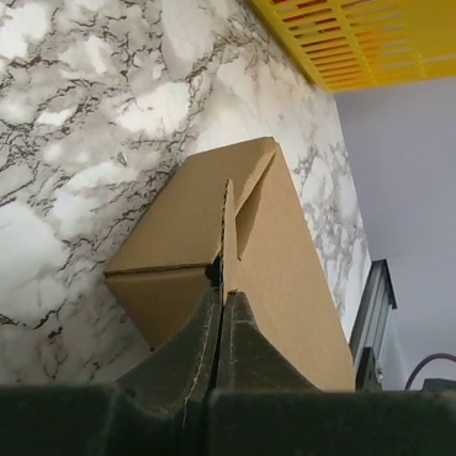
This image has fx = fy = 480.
**Question:** The paper box at column 274, row 254: left or right of the hand?
**Answer:** right

**Question:** Please estimate how far the paper box at column 274, row 254 lies ahead of the gripper tips along its pointing axis.
**Answer:** around 4.7 cm

